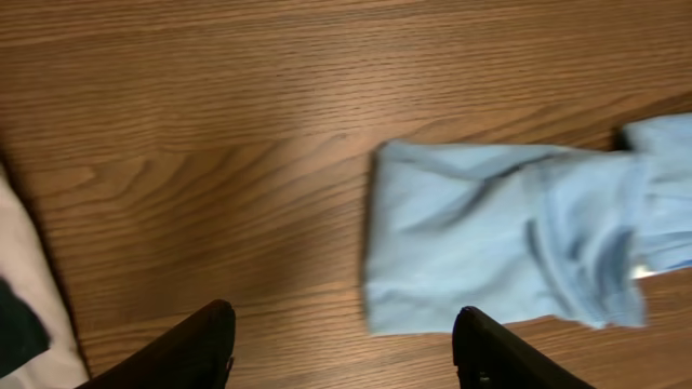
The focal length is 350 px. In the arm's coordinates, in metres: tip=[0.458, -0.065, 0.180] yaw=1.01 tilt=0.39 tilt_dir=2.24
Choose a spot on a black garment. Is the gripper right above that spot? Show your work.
Black garment: pixel (25, 339)
Going straight down, the gripper lands at: (313, 216)
Gap right in the picture ≈ -0.196 m
Gap up in the picture ≈ -0.081 m
Picture right, in the arm's axes = (cos(yaw), sin(yaw)) = (cos(1.01), sin(1.01)) = (0.532, 0.847)
Picture up, in the arm's axes = (-sin(yaw), cos(yaw)) = (-0.847, 0.532)
Move = gap right × picture right + gap up × picture up = -0.196 × (0.532, 0.847) + (-0.081) × (-0.847, 0.532) = (-0.036, -0.209) m
Target = tip + move = (0.458, -0.065) + (-0.036, -0.209) = (0.422, -0.274) m
Distance to move = √((-0.036)² + (-0.209)²) = 0.212 m
Lined up (within 0.02 m)? 0.212 ≥ 0.02, so no
